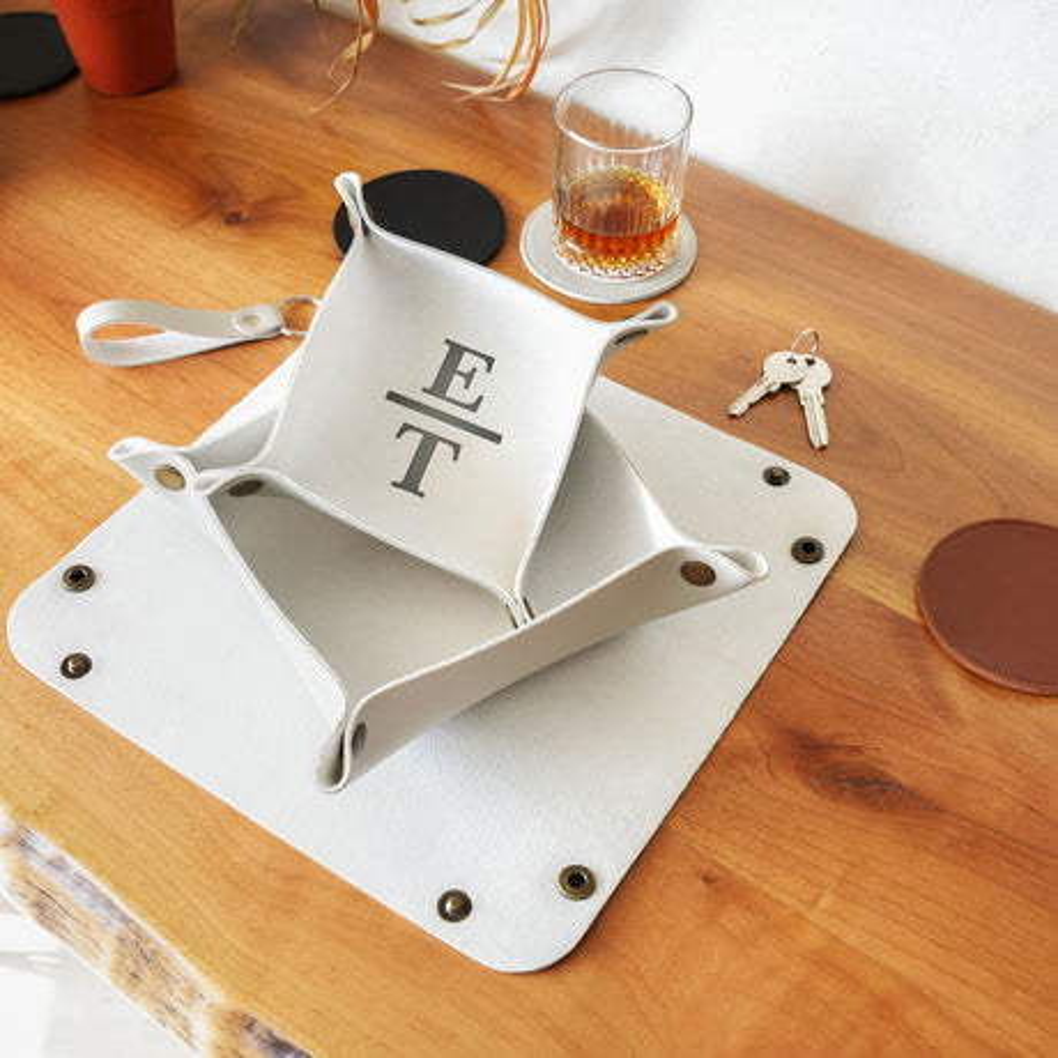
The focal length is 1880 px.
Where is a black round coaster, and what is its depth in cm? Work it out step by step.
Position in the image: (433, 212)
Edges: (341, 205), (504, 224)
Span in the image = √((504 − 341)² + (224 − 205)²) = 164 px
Real span ≈ 9.4 cm
Distance from the camera = focal length × real span / span in the image = 1880 × 9.4 / 164 = 107.8 cm
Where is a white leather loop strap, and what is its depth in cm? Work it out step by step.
Position in the image: (175, 330)
Edges: (79, 336), (316, 302)
Span in the image = √((316 − 79)² + (336 − 302)²) = 239 px
Real span ≈ 12.6 cm
Distance from the camera = focal length × real span / span in the image = 1880 × 12.6 / 239 = 99.1 cm
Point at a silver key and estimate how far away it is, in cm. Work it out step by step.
Position in the image: (815, 401)
Edges: (813, 357), (817, 447)
Span in the image = √((817 − 813)² + (447 − 357)²) = 90 px
Real span ≈ 4.7 cm
Distance from the camera = focal length × real span / span in the image = 1880 × 4.7 / 90 = 98.2 cm
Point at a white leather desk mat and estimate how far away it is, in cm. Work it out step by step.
Position in the image: (486, 755)
Edges: (44, 679), (762, 672)
Span in the image = √((762 − 44)² + (679 − 672)²) = 718 px
Real span ≈ 32.7 cm
Distance from the camera = focal length × real span / span in the image = 1880 × 32.7 / 718 = 85.6 cm
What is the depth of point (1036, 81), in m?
0.966
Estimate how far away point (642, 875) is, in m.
0.819
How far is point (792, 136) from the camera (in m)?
1.066
